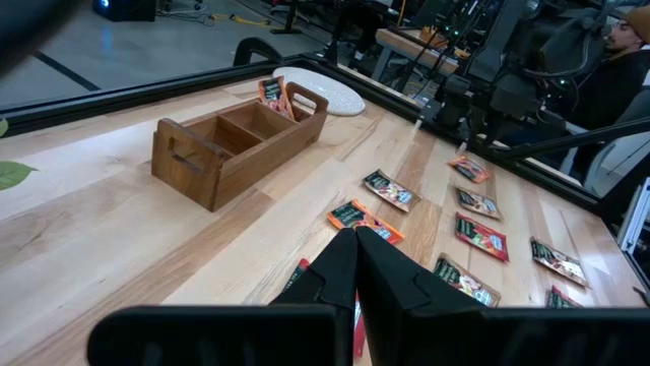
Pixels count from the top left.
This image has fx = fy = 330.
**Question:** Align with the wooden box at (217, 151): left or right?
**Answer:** Left.

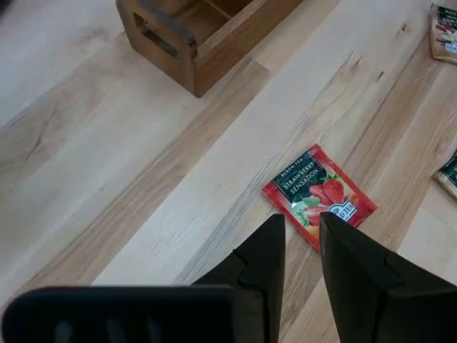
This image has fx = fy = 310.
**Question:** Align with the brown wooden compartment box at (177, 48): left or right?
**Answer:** Left.

